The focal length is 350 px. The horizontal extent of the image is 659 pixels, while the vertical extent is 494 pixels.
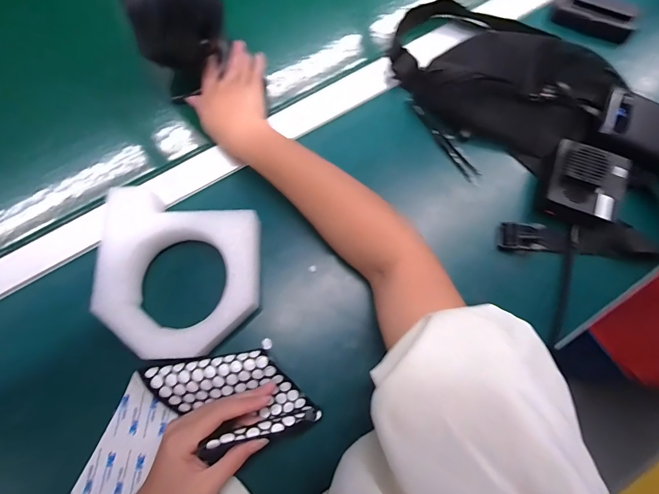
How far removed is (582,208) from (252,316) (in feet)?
1.170

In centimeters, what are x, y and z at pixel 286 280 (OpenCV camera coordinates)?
(-4.5, 3.6, 37.1)

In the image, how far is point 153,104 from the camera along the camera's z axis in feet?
2.518

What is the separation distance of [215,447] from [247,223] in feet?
0.631

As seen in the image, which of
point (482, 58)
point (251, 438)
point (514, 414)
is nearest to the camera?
point (514, 414)

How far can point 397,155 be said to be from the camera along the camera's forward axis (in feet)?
1.503

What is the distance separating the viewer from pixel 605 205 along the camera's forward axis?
1.171 feet

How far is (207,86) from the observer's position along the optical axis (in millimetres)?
404

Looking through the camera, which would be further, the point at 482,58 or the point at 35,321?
the point at 482,58

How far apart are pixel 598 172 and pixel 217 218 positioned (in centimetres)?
38.2

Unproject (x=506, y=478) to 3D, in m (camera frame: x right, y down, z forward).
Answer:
(0.086, 0.113, 0.169)

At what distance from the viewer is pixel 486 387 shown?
19.5cm

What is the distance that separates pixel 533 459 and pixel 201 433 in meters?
0.228

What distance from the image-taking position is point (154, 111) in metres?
0.776

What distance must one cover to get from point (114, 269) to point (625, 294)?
51.3 cm

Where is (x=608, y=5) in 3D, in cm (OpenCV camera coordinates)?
(36.0, -31.2, 45.0)

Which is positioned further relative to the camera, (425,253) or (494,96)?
(494,96)

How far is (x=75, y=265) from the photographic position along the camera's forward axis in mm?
375

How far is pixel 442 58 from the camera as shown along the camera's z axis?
0.428m

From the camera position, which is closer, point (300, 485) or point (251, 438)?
point (251, 438)

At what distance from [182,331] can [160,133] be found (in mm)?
652

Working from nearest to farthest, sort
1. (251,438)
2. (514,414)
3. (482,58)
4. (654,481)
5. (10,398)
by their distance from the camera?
(514,414) < (251,438) < (10,398) < (482,58) < (654,481)

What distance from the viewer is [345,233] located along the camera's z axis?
338mm
